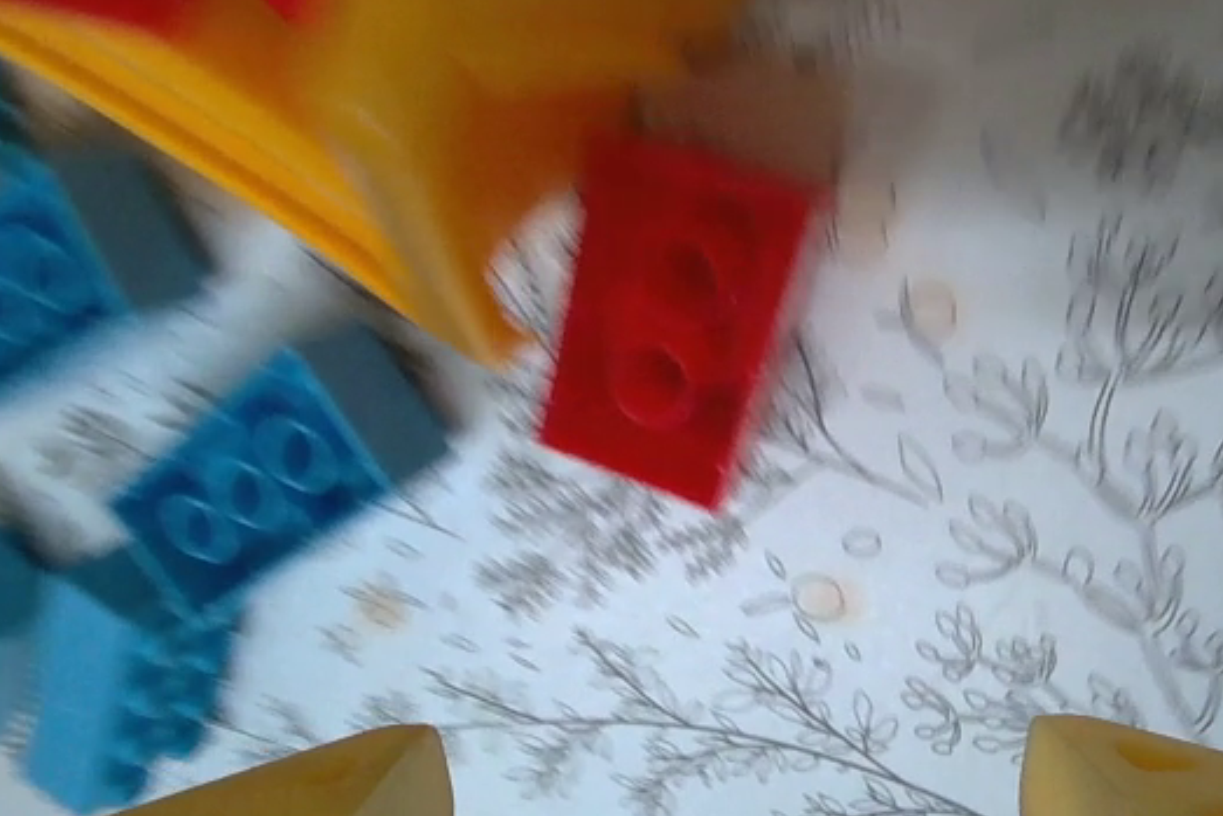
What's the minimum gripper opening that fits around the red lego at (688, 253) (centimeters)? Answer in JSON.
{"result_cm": 3}

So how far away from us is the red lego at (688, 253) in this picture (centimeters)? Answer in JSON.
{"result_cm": 13}

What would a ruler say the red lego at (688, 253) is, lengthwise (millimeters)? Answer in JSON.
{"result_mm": 48}

